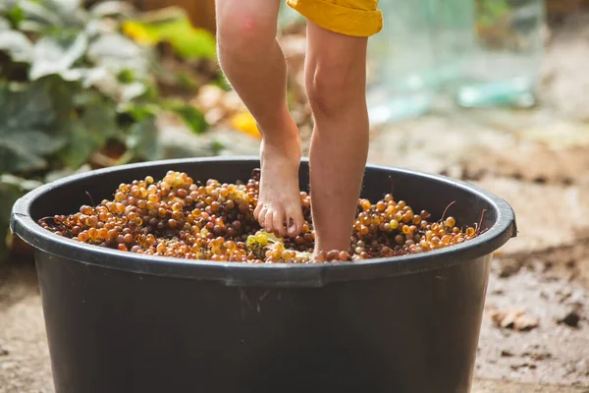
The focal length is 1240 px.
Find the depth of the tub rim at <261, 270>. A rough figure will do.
165cm
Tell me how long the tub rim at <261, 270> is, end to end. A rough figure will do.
67cm
